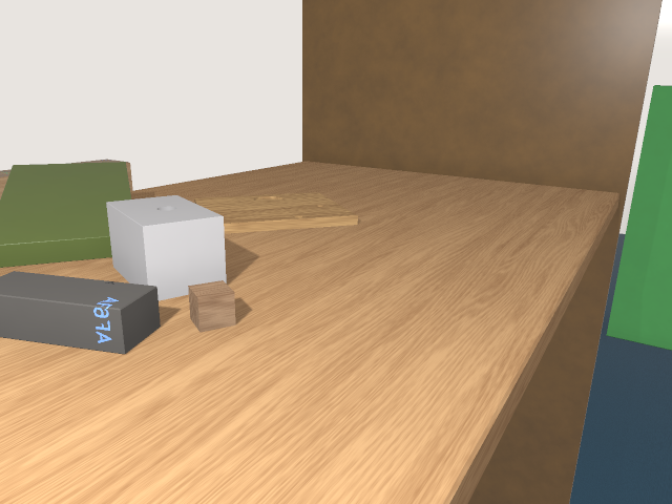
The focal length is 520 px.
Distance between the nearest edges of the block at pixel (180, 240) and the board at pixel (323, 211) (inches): 3.4 inches
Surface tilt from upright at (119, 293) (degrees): 90 deg
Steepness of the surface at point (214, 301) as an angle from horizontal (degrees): 90 deg
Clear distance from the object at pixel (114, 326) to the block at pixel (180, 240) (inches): 1.6 inches
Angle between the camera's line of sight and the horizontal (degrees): 17 deg
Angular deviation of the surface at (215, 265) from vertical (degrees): 0 deg
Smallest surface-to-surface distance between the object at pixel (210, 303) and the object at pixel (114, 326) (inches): 1.0 inches
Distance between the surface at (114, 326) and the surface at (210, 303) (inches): 2.7 inches
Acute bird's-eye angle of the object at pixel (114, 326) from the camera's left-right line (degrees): 13 deg
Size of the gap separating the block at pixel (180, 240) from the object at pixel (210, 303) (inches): 2.0 inches
